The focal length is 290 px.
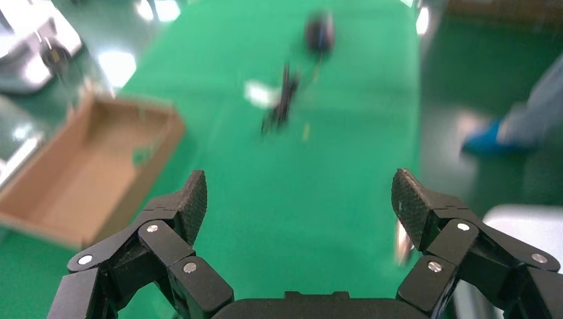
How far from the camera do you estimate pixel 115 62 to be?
2.09 m

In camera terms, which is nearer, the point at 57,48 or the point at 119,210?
the point at 119,210

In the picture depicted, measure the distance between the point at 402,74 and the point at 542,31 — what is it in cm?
170.5

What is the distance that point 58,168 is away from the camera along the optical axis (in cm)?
48.0

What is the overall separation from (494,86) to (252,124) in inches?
63.46

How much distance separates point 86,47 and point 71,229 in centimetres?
237.5

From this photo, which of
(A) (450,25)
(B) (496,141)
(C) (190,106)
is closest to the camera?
(C) (190,106)

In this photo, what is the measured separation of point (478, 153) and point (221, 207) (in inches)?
53.74

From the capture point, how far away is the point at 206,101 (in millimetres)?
549

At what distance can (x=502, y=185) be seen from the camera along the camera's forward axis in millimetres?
1250

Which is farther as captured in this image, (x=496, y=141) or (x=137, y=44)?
(x=137, y=44)

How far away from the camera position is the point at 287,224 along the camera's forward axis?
1.315 ft

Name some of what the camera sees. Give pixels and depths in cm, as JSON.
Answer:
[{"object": "blue shoe", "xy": [488, 136], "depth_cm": 132.9}, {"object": "mouse", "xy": [319, 32], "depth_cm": 56.0}]

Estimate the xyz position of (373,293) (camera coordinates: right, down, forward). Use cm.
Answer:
(10.9, 15.6, 34.4)

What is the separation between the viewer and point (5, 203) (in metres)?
0.42

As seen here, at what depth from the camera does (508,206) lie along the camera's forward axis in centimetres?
120.3

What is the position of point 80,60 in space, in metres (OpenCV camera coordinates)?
(-1.507, -0.768, 2.138)

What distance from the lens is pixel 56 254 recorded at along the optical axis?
406 millimetres
